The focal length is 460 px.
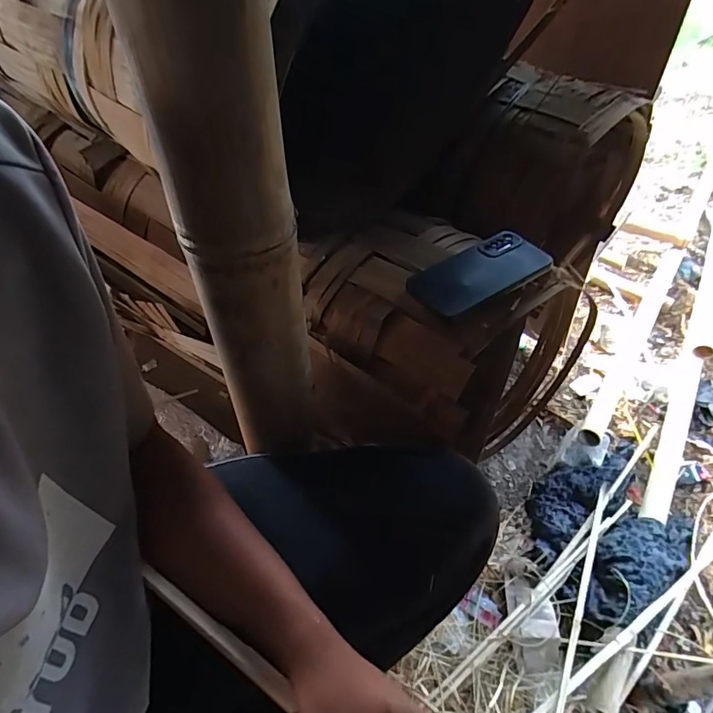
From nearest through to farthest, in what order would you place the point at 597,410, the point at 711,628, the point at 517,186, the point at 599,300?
the point at 517,186 → the point at 711,628 → the point at 597,410 → the point at 599,300

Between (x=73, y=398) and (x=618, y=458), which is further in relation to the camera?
(x=618, y=458)

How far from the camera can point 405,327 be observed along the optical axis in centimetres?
49.7

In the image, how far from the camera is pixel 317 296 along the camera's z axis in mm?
551

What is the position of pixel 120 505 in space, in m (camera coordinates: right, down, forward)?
(-0.181, 0.114, 0.352)

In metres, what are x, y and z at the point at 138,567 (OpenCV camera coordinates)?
(-0.172, 0.167, 0.362)

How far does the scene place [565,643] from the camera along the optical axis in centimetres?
104.5

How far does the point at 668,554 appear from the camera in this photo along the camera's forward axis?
3.625ft

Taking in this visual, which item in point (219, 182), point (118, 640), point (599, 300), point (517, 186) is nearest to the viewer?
point (219, 182)

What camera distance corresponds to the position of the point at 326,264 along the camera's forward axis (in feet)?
1.83

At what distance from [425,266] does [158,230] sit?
406 mm

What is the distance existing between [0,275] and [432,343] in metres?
0.36

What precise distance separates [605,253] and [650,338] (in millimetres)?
585

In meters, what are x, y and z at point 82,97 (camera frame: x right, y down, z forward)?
(-0.311, -0.294, 0.522)

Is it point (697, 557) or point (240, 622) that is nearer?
point (240, 622)

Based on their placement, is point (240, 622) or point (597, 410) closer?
point (240, 622)

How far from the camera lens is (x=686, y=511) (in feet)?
4.33

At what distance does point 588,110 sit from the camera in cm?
68.2

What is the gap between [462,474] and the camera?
46.9 cm

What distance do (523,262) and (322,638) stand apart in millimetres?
424

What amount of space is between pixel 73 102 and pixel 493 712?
1.26 m

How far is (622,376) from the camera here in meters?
1.68

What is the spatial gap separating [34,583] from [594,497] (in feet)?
4.35
